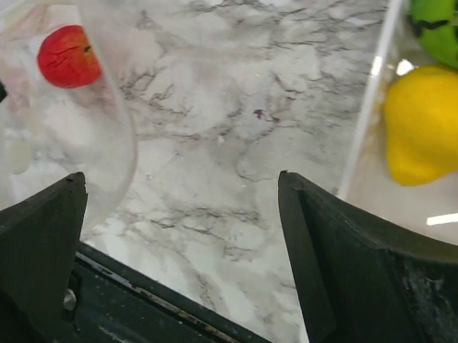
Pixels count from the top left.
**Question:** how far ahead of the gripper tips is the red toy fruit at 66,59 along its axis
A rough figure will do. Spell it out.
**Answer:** Twenty-three centimetres.

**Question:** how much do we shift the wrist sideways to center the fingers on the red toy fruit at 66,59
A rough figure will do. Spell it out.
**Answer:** Left thirteen centimetres.

